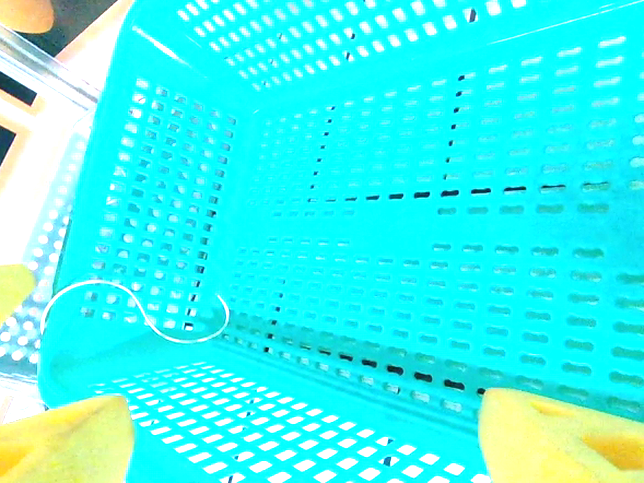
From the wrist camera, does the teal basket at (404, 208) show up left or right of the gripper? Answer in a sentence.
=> To reach the teal basket at (404, 208), the hand has to go right.
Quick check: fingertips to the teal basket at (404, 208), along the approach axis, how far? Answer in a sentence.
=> Depth-wise, along the approach, the teal basket at (404, 208) lies in front of the fingers by 0.164 m.
